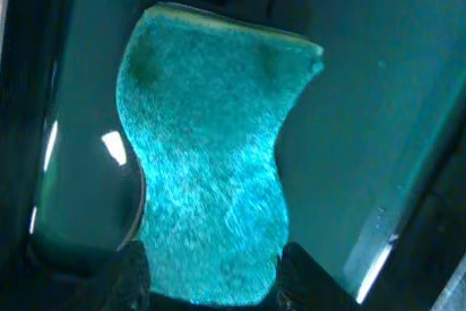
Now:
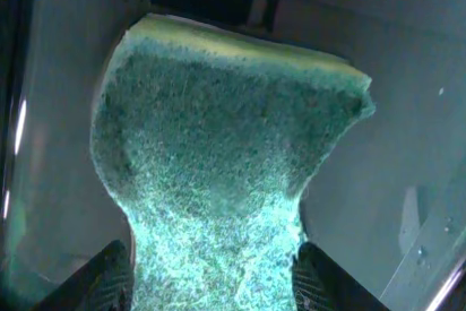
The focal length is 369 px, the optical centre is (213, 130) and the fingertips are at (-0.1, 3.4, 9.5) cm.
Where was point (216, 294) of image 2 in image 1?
[210, 217]
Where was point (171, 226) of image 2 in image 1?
[175, 162]
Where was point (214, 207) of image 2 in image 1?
[208, 141]
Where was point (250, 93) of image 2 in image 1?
[233, 52]
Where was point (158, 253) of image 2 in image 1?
[165, 188]
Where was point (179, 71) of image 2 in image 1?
[183, 37]
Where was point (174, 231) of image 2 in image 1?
[177, 166]
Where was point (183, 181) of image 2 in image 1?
[185, 121]
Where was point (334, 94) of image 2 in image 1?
[293, 54]
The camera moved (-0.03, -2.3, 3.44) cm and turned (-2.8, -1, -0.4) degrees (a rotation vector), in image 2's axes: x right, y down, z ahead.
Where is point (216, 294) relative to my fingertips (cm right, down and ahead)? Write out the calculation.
Match in image 1: (210, 217)
Lens distortion: small
With the camera's turn undone = (210, 217) rotated by (2.8, 1, 0.4) degrees = (216, 198)
Shift in y = 198 - 294 = -96 px
Pixels from centre = 198 - 130 = 68 px
Depth = (focal length · move down - pixels from centre · move ahead) / shift = (369 · (-2.3) - 68 · 3.44) / (-96) = (-848.7 - 233.92) / (-96) = -1082.62 / (-96) = 11.3 cm
Right of the camera = (x - centre x) · depth / focal length = (216 - 213) · 11.3 / 369 = 0.1 cm
Down from the camera = (y - centre y) · depth / focal length = (294 - 130) · 11.3 / 369 = 5.0 cm
From the fingertips = (right, down, depth) - fingertips = (0.1, 5.0, 11.3) - (-0.1, 3.4, 9.5) = (0.2, 1.6, 1.8) cm
Would the fingertips close on that exact spot? no
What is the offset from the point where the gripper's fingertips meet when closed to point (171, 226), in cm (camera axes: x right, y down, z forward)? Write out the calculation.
Match in image 1: (175, 162)
Lens distortion: small
With the camera's turn undone = (175, 162) rotated by (2.8, 1, 0.4) degrees = (181, 144)
Shift in y = 144 - 226 = -82 px
Pixels from centre = 144 - 130 = 14 px
Depth = (focal length · move down - pixels from centre · move ahead) / shift = (369 · (-2.3) - 14 · 3.44) / (-82) = (-848.7 - 48.16) / (-82) = -896.86 / (-82) = 10.9 cm
Right of the camera = (x - centre x) · depth / focal length = (171 - 213) · 10.9 / 369 = -1.2 cm
Down from the camera = (y - centre y) · depth / focal length = (226 - 130) · 10.9 / 369 = 2.8 cm
From the fingertips = (right, down, depth) - fingertips = (-1.2, 2.8, 10.9) - (-0.1, 3.4, 9.5) = (-1.1, -0.6, 1.4) cm
Would the fingertips close on that exact spot? maybe
